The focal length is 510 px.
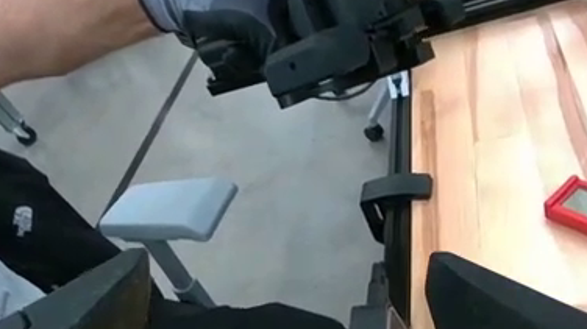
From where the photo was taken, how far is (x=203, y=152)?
231.0cm

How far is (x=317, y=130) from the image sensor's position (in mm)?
2098

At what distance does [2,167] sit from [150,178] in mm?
1484

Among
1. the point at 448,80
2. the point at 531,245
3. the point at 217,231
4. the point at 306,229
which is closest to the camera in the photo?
the point at 531,245

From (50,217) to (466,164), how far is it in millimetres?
682

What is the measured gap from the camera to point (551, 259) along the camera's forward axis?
364mm

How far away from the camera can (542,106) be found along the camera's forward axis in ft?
1.564

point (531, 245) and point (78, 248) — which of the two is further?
point (78, 248)

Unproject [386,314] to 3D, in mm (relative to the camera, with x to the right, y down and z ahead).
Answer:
(56, 91, 312)

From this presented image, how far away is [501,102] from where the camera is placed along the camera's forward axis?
50.2cm

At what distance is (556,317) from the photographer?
78 mm

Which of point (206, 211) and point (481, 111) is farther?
point (206, 211)

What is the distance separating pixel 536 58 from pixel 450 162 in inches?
6.18

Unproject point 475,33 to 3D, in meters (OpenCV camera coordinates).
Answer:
(0.205, -0.149, 0.605)

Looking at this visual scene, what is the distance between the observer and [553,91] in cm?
48.7

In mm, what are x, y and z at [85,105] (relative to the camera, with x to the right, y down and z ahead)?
(-1405, -400, 3310)

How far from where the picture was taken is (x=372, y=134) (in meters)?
1.928

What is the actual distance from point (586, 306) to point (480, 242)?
8.2cm

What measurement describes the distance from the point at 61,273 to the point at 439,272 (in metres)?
0.834

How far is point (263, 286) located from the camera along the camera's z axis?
1.592 metres

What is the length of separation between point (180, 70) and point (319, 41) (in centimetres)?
293.4

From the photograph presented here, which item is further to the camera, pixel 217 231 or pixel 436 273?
pixel 217 231

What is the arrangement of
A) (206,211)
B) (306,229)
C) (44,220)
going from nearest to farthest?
(206,211) < (44,220) < (306,229)
